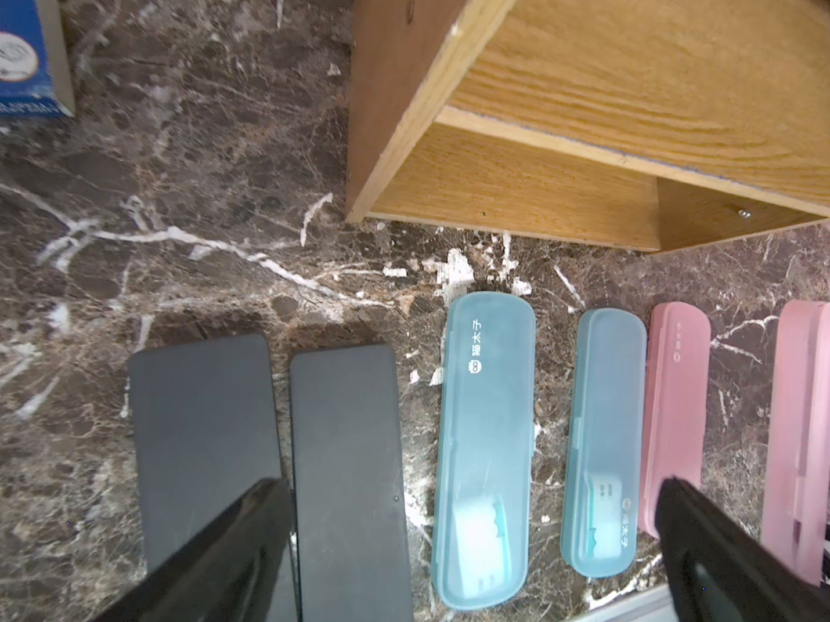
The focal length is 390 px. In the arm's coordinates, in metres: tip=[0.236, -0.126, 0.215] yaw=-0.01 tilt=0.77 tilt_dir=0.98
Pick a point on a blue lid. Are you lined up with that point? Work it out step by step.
Blue lid: at (486, 443)
Where the gripper would land, going straight down: (342, 403)
Error right in the image: about 0.109 m
Error up in the image: about -0.035 m
Image right, in the arm's axes = (cos(yaw), sin(yaw)) = (cos(-0.01), sin(-0.01)) = (1.000, -0.010)
Image up, in the arm's axes = (-sin(yaw), cos(yaw)) = (0.010, 1.000)
Move = error right * image right + error up * image up = 0.109 * (1.000, -0.010) + (-0.035) * (0.010, 1.000) = (0.109, -0.036) m
Target = tip + move = (0.236, -0.126) + (0.109, -0.036) = (0.345, -0.162) m
Length of the move = sqrt(0.109^2 + (-0.036)^2) = 0.115 m
Lined up (within 0.02 m)? 0.115 >= 0.02, so no
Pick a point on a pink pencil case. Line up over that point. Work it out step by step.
Pink pencil case: at (676, 348)
Where the gripper would land, going straight down: (342, 403)
Error right in the image: about 0.331 m
Error up in the image: about 0.030 m
Image right, in the arm's axes = (cos(yaw), sin(yaw)) = (cos(-0.01), sin(-0.01)) = (1.000, -0.010)
Image up, in the arm's axes = (-sin(yaw), cos(yaw)) = (0.010, 1.000)
Move = error right * image right + error up * image up = 0.331 * (1.000, -0.010) + 0.030 * (0.010, 1.000) = (0.331, 0.027) m
Target = tip + move = (0.236, -0.126) + (0.331, 0.027) = (0.567, -0.099) m
Length of the move = sqrt(0.331^2 + 0.027^2) = 0.332 m
Lined up to begin with (within 0.02 m)? 0.332 >= 0.02, so no
